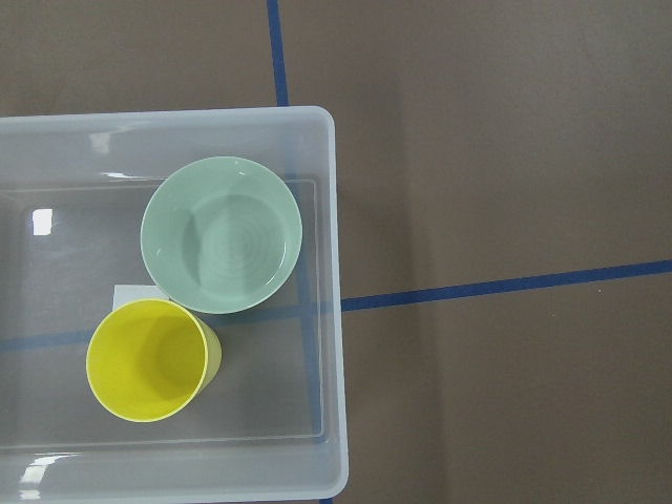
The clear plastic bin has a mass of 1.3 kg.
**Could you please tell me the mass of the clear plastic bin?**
1.3 kg

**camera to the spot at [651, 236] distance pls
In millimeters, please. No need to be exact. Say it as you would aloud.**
Four hundred eleven millimetres

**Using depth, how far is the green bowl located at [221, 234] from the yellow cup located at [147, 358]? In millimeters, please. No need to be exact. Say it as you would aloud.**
One hundred thirteen millimetres

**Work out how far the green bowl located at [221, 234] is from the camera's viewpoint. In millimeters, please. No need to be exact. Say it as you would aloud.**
Four hundred seven millimetres

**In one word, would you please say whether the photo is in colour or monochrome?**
Colour

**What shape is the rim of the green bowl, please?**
The rim of the green bowl is round.

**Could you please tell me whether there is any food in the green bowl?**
No, it's empty.

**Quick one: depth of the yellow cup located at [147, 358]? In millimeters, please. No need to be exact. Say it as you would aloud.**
Three hundred seventy-three millimetres

